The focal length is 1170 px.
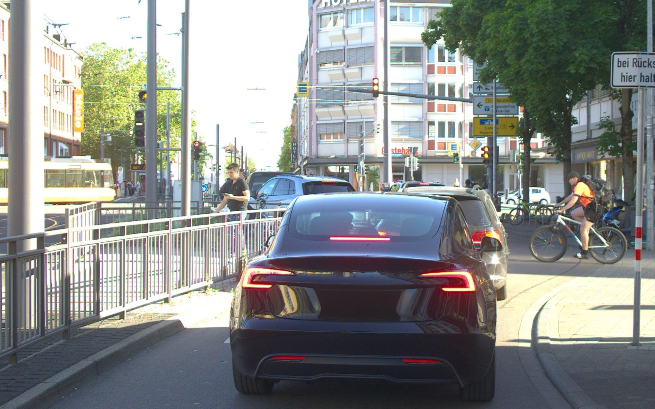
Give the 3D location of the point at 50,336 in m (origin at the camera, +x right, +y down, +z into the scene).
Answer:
(-2.20, 1.08, 9.37)

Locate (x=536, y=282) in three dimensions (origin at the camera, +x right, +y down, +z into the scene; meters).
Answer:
(3.16, 1.22, 17.44)

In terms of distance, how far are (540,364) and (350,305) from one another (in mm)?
3149

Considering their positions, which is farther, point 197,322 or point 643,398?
point 197,322

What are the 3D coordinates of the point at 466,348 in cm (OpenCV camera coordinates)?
(89, 94, 741)

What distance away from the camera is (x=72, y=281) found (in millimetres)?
10068

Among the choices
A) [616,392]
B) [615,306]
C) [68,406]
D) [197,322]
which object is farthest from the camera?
[615,306]

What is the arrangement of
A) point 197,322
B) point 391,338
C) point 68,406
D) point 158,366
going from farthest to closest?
1. point 197,322
2. point 158,366
3. point 68,406
4. point 391,338

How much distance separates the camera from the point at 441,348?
7.47 meters

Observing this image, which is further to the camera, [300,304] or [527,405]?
[527,405]

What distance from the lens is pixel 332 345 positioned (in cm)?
740

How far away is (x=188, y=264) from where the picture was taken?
529 inches

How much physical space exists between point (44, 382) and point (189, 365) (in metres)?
1.71

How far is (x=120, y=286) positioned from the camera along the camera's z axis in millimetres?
11204

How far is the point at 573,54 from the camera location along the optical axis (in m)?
29.0

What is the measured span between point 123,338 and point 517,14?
22862 millimetres

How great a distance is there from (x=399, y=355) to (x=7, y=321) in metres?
2.91

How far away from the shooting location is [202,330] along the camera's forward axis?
11.8 metres

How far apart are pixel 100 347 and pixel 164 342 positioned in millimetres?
1071

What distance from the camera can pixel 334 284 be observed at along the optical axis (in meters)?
7.51

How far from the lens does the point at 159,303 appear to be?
1256 cm

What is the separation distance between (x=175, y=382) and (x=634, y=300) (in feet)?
26.4

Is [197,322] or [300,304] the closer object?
[300,304]
